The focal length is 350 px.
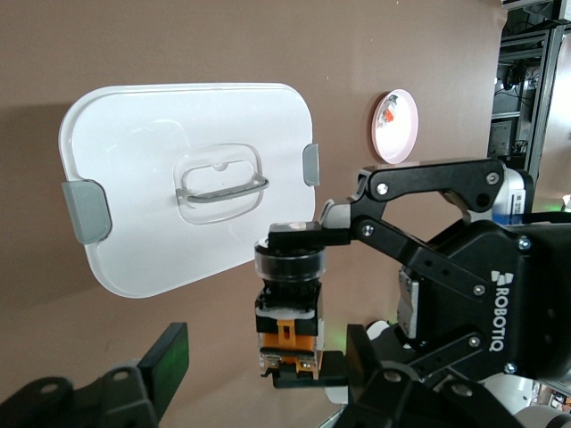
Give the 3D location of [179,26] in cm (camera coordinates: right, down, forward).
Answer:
(-16.2, -28.6, 51.1)

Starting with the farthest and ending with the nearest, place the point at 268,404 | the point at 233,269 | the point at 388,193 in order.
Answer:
the point at 268,404 → the point at 233,269 → the point at 388,193

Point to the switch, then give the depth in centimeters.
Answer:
(287, 304), 16.2 centimeters

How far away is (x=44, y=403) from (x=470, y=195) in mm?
173

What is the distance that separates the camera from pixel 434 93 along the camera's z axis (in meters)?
0.991

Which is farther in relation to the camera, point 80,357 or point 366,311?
point 366,311

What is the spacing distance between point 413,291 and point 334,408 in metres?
0.967

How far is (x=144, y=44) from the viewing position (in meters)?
0.486

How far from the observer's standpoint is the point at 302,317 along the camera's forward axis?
0.525 feet

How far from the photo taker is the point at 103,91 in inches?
13.29

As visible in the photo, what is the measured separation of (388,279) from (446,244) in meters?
0.907

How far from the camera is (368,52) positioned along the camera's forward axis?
782 millimetres

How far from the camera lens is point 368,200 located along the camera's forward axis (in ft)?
0.522

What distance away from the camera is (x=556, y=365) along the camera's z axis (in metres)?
0.160

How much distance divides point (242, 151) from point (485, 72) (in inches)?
43.59

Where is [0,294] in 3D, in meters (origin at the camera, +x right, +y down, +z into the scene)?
(-0.368, 0.099, 0.439)

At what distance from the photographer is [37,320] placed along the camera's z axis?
1.544ft

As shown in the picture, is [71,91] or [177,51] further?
[177,51]
